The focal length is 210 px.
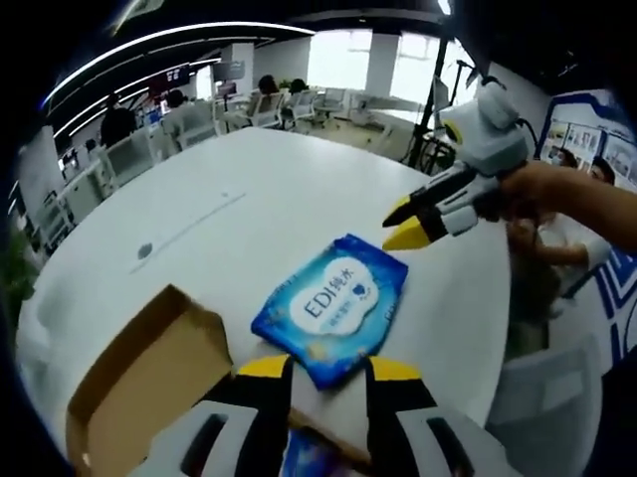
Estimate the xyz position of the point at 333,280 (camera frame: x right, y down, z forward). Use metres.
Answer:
(0.005, 0.023, 0.241)

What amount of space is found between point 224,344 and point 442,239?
1.291 feet

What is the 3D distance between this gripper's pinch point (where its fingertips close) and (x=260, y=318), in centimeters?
10.1

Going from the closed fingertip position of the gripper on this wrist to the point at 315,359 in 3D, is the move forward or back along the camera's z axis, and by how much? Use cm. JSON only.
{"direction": "forward", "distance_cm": 5.7}

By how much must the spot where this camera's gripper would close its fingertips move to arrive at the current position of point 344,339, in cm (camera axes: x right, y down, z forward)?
(1.7, 2.8, 7.5)

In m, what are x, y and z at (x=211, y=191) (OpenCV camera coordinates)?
(-0.284, -0.168, 0.427)

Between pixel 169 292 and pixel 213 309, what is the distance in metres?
0.064

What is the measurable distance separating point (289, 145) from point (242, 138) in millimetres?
266

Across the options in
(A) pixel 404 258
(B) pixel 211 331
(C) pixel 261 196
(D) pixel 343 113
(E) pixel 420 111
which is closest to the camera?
(B) pixel 211 331

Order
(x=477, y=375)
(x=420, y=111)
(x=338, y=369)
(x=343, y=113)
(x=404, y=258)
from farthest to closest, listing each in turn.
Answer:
1. (x=343, y=113)
2. (x=420, y=111)
3. (x=404, y=258)
4. (x=477, y=375)
5. (x=338, y=369)

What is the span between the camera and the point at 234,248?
311mm

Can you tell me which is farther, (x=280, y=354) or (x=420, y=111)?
(x=420, y=111)

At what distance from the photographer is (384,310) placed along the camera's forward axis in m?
0.226

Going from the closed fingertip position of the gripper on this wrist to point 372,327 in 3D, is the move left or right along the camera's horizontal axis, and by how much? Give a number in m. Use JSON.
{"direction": "right", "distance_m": 0.048}

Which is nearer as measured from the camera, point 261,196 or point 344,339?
point 344,339

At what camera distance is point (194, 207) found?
1.255 ft

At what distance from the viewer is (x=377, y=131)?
11.379 ft

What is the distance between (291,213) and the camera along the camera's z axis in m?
0.380

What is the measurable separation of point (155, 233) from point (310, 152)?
49.8 centimetres

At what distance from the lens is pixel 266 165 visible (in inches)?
20.54

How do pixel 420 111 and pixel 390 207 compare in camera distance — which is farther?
pixel 420 111

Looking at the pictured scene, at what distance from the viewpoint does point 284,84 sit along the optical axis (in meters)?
3.028

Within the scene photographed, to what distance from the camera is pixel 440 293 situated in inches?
11.19

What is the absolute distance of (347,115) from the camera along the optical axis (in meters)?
3.623

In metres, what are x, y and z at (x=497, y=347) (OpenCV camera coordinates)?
(0.252, 0.130, 0.223)

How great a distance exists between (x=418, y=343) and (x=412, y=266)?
4.99 inches

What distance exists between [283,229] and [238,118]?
2.719 meters
